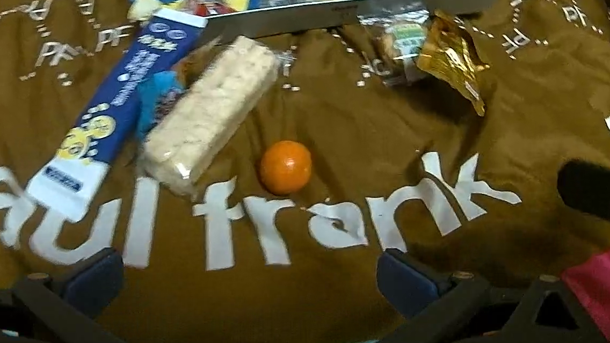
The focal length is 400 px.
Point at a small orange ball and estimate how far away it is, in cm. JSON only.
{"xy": [285, 166], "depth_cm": 23.7}
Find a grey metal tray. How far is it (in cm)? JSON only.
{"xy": [354, 10], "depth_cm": 32.1}
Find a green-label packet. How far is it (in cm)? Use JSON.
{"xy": [400, 38], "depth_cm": 30.1}
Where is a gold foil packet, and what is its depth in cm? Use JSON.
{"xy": [454, 65], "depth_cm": 26.4}
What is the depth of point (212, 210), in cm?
23.0
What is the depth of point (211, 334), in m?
0.162
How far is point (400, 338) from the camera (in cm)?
6.7
